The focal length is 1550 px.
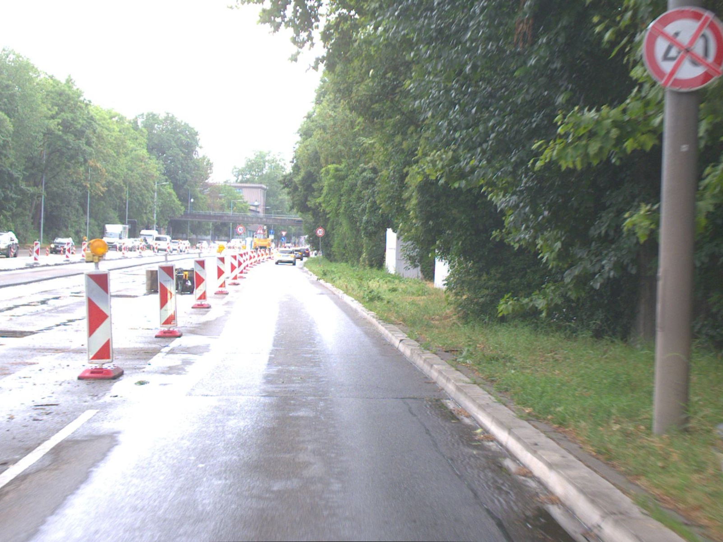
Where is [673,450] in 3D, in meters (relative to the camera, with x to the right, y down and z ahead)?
(2.14, 1.22, 10.68)

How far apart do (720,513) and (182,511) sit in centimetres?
308

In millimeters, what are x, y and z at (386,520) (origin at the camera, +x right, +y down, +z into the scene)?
(139, 1407, 8789)

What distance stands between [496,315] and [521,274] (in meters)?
0.90

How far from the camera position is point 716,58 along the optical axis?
432 inches

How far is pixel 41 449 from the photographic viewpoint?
11.8 metres

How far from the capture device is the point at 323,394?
53.4 ft

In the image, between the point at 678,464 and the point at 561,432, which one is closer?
the point at 678,464

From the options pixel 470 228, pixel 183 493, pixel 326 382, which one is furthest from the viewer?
pixel 470 228

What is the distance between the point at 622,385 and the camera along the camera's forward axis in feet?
46.7

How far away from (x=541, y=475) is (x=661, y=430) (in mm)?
1380

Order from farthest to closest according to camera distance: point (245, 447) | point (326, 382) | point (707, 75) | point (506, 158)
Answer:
point (506, 158) → point (326, 382) → point (245, 447) → point (707, 75)

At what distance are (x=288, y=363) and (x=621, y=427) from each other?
351 inches

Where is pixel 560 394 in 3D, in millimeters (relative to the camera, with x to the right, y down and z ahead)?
(1769, 1098, 13825)

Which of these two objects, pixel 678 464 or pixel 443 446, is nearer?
pixel 678 464

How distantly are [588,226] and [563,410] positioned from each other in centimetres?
833

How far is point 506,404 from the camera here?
550 inches

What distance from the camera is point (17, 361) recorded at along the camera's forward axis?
19747mm

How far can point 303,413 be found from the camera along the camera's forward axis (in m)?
14.6

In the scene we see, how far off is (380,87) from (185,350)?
7116 mm

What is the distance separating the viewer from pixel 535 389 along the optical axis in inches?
583

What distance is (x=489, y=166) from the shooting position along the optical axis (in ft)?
75.7

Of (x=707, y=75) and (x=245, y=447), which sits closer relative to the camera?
(x=707, y=75)
